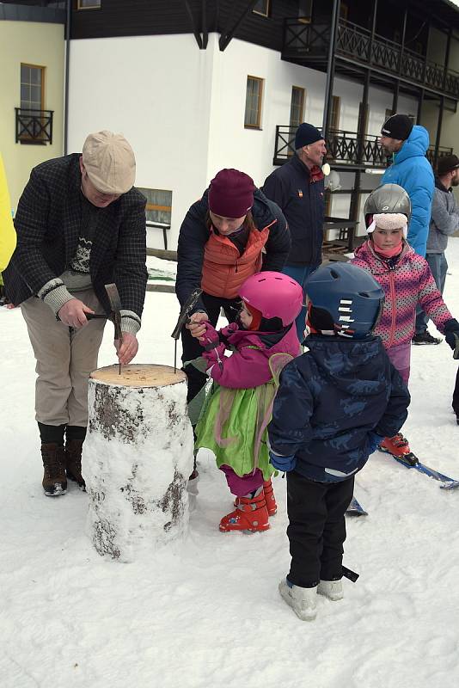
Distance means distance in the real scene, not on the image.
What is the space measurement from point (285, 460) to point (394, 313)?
158cm

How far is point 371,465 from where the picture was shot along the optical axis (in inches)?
160

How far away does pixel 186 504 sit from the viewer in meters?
3.08

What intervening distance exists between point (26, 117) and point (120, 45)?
2.71m

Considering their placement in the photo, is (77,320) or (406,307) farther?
(406,307)

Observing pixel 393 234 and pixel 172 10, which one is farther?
pixel 172 10

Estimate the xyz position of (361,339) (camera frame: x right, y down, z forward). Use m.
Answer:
(0.48, -0.02, 2.48)

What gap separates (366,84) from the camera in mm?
17500

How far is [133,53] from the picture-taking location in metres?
15.1

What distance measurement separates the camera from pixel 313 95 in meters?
17.2

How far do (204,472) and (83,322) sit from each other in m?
1.27

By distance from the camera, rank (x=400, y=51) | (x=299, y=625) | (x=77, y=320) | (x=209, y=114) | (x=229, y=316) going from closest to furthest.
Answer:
(x=299, y=625)
(x=77, y=320)
(x=229, y=316)
(x=209, y=114)
(x=400, y=51)

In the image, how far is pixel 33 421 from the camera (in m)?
4.52

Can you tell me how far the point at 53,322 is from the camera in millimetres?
3348

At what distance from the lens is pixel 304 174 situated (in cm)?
523

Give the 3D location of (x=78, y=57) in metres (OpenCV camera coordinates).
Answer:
(-3.53, -6.71, 16.06)

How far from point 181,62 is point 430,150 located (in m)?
13.3

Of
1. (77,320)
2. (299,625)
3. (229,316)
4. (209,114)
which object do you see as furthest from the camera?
(209,114)

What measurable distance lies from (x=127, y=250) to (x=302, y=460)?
1426 millimetres

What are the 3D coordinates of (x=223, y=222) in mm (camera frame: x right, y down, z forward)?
(-30, -565, 3189)

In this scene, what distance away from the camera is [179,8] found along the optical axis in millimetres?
14242

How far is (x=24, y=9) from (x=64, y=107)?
7.23 feet

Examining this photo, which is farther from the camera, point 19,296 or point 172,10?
point 172,10
